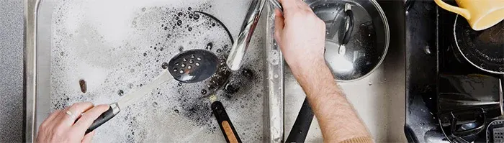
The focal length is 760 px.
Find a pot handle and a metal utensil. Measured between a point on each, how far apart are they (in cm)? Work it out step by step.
Pot handle: pixel (348, 24), depth ~ 156.2 cm
Metal utensil: pixel (175, 70), depth ~ 160.2 cm
Difference in the image plane ~ 37.0 cm
Depth difference = 160.2 - 156.2 = 4.0 cm
Total distance = sqrt(difference in the image plane**2 + depth difference**2) = sqrt(37.0**2 + 4.0**2) = 37.2 cm
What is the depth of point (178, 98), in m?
1.689
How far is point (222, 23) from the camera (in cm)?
169.7
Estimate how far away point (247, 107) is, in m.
1.697
